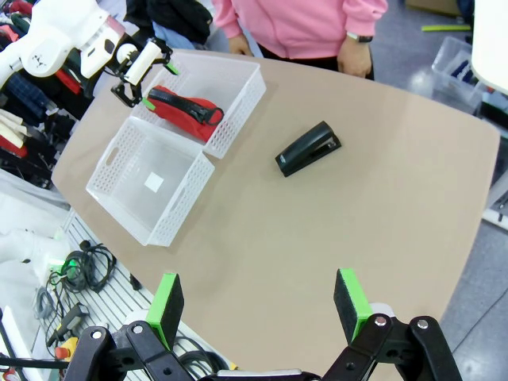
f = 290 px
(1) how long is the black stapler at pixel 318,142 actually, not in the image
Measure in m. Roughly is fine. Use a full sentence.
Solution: The estimated length of the black stapler at pixel 318,142 is 0.11 m.
